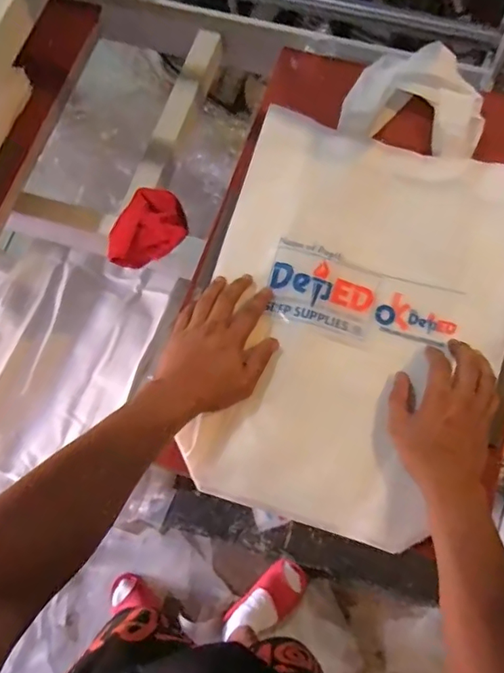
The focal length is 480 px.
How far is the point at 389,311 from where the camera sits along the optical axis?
0.566 metres

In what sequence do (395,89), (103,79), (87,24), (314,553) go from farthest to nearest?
(314,553) → (103,79) → (87,24) → (395,89)

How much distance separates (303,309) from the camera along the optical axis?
0.563 m

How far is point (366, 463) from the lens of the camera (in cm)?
52.0

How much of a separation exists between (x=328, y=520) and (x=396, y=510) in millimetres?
73

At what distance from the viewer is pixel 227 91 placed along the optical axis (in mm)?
1320

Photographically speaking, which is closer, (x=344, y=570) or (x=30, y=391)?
(x=30, y=391)

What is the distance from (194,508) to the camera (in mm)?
1329

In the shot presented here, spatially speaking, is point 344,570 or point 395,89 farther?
point 344,570

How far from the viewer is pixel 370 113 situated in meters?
0.658

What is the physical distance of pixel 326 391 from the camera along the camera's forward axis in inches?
21.38

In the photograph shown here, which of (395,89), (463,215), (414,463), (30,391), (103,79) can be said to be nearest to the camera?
(414,463)

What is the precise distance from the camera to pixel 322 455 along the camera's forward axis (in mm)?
531

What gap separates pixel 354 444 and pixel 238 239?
0.282m

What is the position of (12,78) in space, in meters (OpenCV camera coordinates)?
(-0.307, -0.330, 0.659)

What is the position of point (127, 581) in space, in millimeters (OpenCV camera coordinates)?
(-348, 684, 1328)

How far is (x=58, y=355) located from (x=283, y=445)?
2.077 feet

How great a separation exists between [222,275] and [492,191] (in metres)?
0.337

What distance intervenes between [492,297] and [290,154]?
0.996ft

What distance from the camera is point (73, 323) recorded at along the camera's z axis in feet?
3.335

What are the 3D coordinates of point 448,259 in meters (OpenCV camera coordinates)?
(0.236, -0.092, 0.577)

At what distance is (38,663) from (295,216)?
1402mm

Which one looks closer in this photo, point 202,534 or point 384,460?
point 384,460
